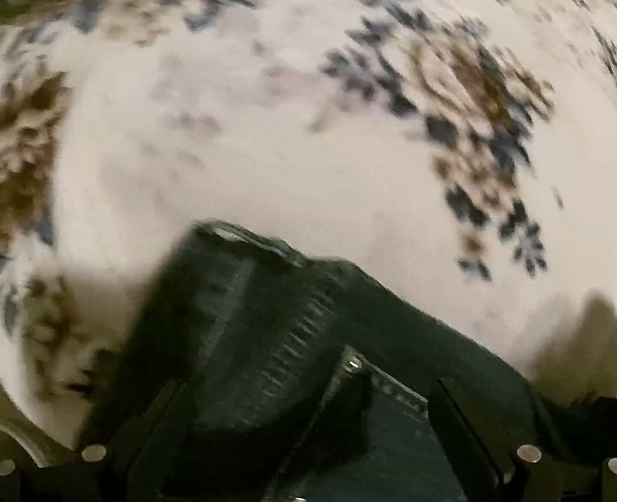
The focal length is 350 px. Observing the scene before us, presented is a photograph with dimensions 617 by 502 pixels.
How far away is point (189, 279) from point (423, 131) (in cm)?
14.1

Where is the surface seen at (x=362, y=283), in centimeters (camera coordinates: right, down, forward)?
(2.3, 1.3, 14.2)

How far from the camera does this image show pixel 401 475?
120 mm

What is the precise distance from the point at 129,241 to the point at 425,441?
165 millimetres

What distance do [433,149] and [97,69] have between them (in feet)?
0.70

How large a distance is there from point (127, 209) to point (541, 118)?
0.27 meters

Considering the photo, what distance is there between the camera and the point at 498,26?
0.731ft

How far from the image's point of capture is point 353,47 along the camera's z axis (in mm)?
186

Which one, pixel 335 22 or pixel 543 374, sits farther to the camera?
pixel 335 22

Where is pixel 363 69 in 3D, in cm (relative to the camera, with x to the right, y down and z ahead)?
(3.2, -10.6, 18.1)

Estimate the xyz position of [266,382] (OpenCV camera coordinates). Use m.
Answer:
(-0.016, 0.049, 0.123)

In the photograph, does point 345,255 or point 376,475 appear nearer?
point 376,475

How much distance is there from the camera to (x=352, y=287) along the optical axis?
140mm

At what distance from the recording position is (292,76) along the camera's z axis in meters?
0.18

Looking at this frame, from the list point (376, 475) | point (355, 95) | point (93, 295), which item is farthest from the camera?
point (355, 95)

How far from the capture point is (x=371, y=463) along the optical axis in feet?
0.39

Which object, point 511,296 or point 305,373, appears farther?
point 511,296

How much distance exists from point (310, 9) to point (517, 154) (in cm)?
16.5

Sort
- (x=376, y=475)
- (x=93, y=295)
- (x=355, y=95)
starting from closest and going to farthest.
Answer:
(x=376, y=475)
(x=93, y=295)
(x=355, y=95)

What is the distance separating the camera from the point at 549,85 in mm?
208

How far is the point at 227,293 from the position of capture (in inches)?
5.30

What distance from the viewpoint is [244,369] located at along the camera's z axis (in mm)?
124

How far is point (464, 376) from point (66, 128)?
256 millimetres
